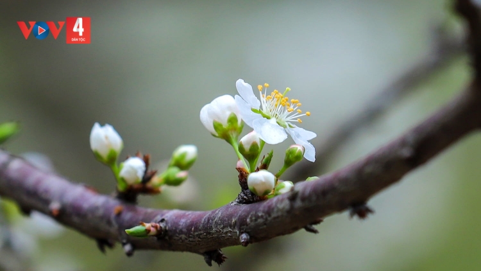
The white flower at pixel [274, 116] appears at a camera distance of 109 mm.
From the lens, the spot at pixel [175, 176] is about 121 mm away.
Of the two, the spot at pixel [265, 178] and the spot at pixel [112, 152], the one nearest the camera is the spot at pixel [265, 178].
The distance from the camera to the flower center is 113 mm.
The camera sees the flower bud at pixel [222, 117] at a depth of 105 mm.
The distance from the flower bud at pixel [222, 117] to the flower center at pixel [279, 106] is 15 mm.
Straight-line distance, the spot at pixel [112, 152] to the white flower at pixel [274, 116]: 39 mm.
